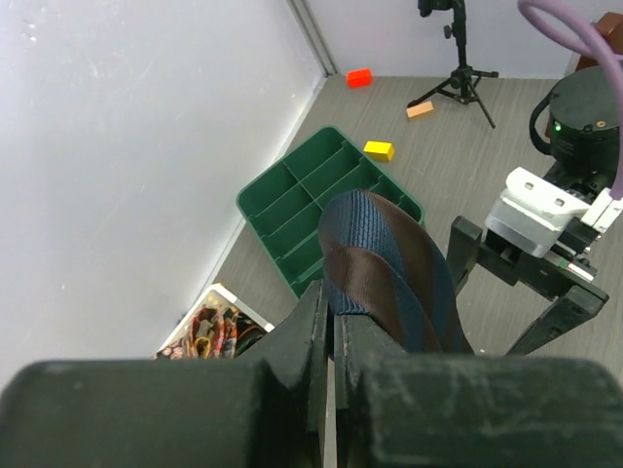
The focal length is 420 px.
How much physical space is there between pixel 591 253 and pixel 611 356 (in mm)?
143

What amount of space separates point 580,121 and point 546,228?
0.268 ft

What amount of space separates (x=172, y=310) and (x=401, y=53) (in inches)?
27.60

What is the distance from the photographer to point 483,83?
0.802 metres

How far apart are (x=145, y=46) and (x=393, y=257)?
68.0 centimetres

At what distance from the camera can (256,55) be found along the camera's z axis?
85.8 cm

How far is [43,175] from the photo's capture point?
594 millimetres

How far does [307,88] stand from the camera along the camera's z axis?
3.294ft

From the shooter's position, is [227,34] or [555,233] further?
[227,34]

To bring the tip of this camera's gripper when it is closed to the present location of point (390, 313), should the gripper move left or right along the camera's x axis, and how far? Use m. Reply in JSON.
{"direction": "right", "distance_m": 0.018}

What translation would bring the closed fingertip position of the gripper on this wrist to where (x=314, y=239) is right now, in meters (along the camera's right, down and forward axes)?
(0.001, -0.009, 0.571)

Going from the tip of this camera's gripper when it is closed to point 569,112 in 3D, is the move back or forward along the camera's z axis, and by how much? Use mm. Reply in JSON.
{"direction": "forward", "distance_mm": 119}

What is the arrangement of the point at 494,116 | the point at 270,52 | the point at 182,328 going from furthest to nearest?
the point at 270,52 > the point at 494,116 > the point at 182,328

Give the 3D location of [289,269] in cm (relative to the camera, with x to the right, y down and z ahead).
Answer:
(-3.6, 6.0, 71.6)

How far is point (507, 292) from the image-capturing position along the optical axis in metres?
0.591

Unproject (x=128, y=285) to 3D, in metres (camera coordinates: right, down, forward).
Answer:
(-0.307, 0.086, 0.727)

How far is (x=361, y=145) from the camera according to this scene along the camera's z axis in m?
0.851

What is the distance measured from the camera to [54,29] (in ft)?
1.880

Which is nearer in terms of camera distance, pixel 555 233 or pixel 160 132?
pixel 555 233

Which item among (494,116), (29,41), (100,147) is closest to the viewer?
(29,41)

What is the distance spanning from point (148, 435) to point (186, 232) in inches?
31.55

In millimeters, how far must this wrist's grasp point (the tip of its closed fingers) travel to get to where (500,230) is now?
171

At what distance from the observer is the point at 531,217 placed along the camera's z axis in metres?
0.243

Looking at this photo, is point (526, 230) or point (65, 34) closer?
point (526, 230)

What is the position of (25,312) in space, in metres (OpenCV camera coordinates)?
(-0.399, 0.110, 0.608)

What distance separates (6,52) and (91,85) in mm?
102

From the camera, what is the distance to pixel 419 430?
30 millimetres
